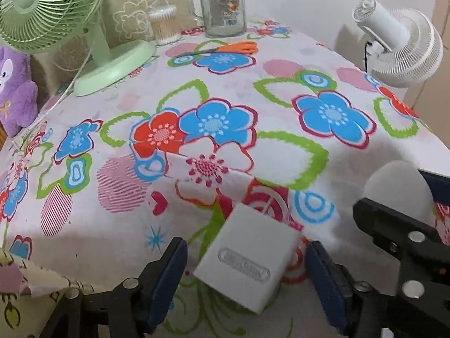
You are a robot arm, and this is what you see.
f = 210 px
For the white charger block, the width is 4 cm.
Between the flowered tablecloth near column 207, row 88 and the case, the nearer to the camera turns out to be the case.
